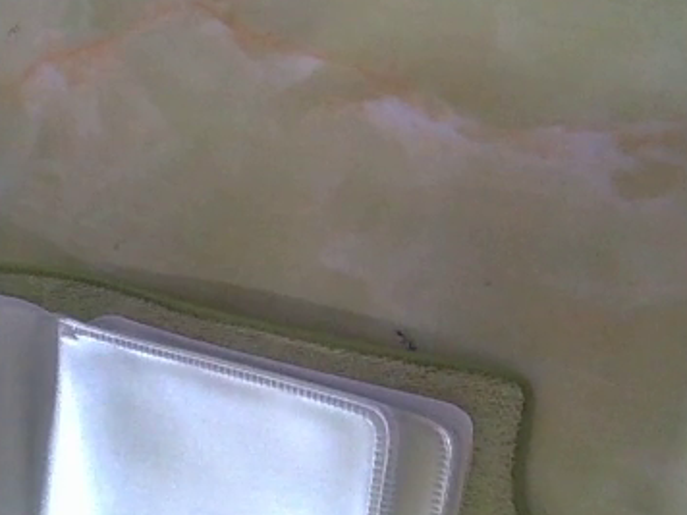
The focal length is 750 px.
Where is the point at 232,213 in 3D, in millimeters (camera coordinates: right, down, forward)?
(-18, -7, 119)

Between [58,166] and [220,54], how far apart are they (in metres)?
0.04

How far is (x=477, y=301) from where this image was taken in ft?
0.35

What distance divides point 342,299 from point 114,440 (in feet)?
0.15

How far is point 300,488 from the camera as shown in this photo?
11.5cm

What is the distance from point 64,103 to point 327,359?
0.213 ft

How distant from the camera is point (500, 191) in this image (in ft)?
0.34

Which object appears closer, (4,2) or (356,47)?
(356,47)

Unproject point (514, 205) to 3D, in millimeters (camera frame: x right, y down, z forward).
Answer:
(23, -7, 102)

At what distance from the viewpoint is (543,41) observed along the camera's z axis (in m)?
0.10

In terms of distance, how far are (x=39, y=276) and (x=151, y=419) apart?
3.5 centimetres

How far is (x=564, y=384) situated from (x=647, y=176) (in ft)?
0.10

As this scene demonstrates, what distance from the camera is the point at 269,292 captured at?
118mm

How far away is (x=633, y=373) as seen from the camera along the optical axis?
0.10 meters

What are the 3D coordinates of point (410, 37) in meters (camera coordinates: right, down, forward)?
(0.009, -0.030, 0.105)

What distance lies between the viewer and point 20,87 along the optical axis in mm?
133

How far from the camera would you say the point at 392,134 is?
107mm

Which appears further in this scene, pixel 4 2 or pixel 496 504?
pixel 4 2

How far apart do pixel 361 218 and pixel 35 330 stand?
59 mm

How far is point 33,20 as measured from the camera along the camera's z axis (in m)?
0.13
